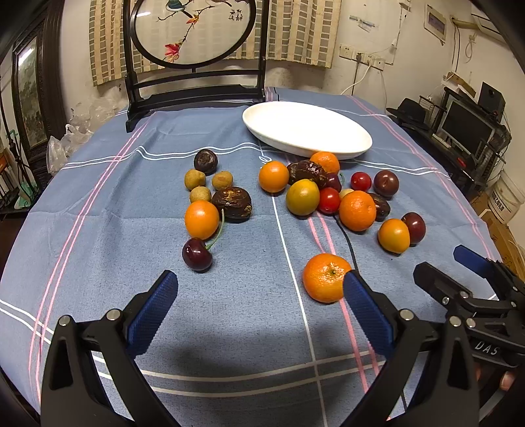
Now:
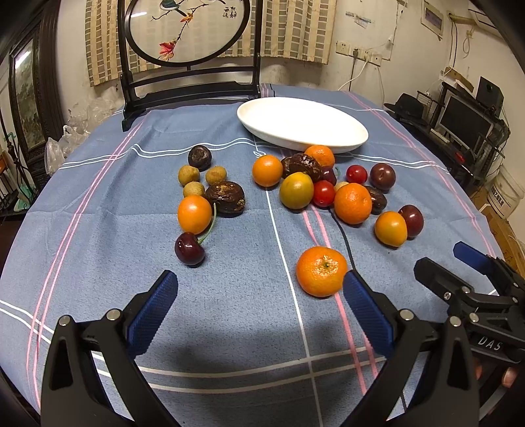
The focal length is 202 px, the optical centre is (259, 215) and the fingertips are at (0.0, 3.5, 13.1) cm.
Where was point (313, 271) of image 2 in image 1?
[320, 278]
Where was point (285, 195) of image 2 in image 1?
[292, 202]
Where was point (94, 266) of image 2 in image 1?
[99, 269]
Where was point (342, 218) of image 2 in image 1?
[347, 225]
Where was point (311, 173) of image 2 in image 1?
[317, 180]
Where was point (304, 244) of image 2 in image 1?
[310, 250]
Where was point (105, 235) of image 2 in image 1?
[110, 238]
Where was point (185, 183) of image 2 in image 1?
[192, 187]
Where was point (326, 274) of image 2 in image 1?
[332, 280]
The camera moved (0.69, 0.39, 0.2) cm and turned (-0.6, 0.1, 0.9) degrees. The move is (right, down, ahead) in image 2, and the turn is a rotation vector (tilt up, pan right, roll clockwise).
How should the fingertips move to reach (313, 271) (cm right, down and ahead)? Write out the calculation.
Match in image 1: (320, 278)
Lens distortion: small
Without the rotation = (320, 278) rotated by (0.6, -0.1, -0.9) degrees = (320, 275)
Parallax in x = 320 − 313 = 7 px, too small to triangulate
Estimated depth ≈ 14.5 cm
Right of the camera ≈ 4.1 cm
Down from the camera ≈ 4.2 cm
Offset = (right, down, depth) − fingertips = (4.1, 4.2, 14.5) − (0.0, 3.5, 13.1) = (4.1, 0.7, 1.4) cm
Would closing now pinch that exact spot? maybe
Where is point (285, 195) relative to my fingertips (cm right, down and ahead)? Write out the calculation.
Match in image 1: (292, 202)
Lens distortion: small
Without the rotation = (292, 202) rotated by (0.6, -0.1, -0.9) degrees = (291, 199)
Parallax in x = 291 − 285 = 6 px, too small to triangulate
Estimated depth ≈ 21.0 cm
Right of the camera = (x − centre x) × depth ÷ focal length = (285 − 259) × 21.0 ÷ 202 = 2.7 cm
Down from the camera = (y − centre y) × depth ÷ focal length = (195 − 215) × 21.0 ÷ 202 = -2.1 cm
Offset = (right, down, depth) − fingertips = (2.7, -2.1, 21.0) − (0.0, 3.5, 13.1) = (2.7, -5.6, 7.9) cm
Would closing now pinch that exact spot? no
